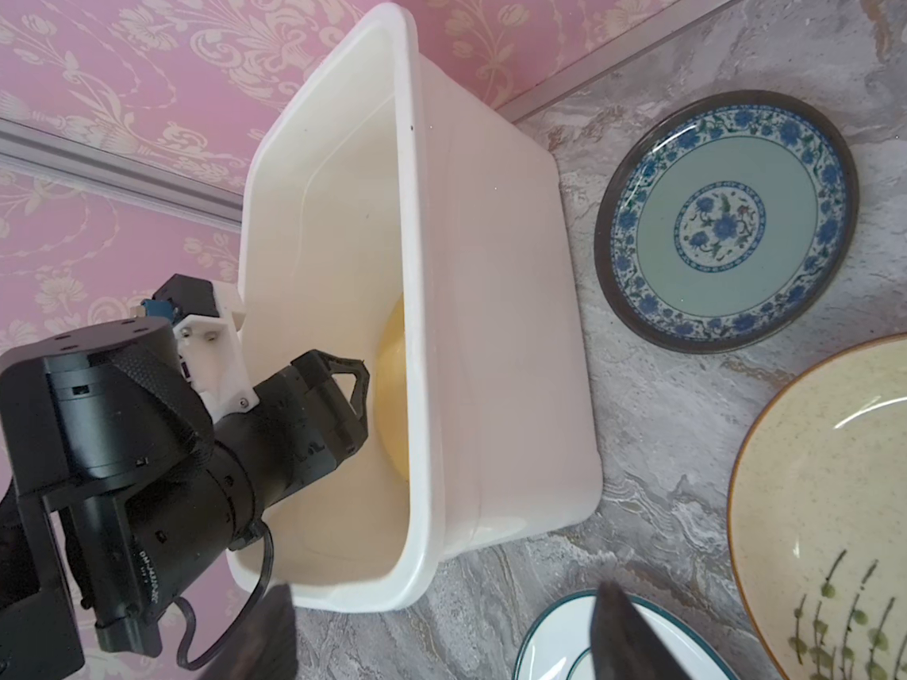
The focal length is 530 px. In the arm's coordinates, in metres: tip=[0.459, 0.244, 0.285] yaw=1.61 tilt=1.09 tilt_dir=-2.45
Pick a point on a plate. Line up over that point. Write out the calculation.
Plate: pixel (728, 209)
Spot straight below the gripper: (848, 547)
Offset right in the image ≈ -0.026 m
Offset up in the image ≈ 0.178 m
Image right, in the arm's axes = (cos(yaw), sin(yaw)) = (cos(1.61), sin(1.61)) = (-0.039, 0.999)
Image up, in the arm's axes = (-sin(yaw), cos(yaw)) = (-0.999, -0.039)
Move = offset right × image right + offset up × image up = -0.026 × (-0.039, 0.999) + 0.178 × (-0.999, -0.039) = (-0.177, -0.033) m
Goal = tip + move = (0.459, 0.244) + (-0.177, -0.033) = (0.282, 0.211) m
Length of the move = √((-0.177)² + (-0.033)²) = 0.180 m
Lined up before the move (within 0.02 m)? 0.180 ≥ 0.02, so no
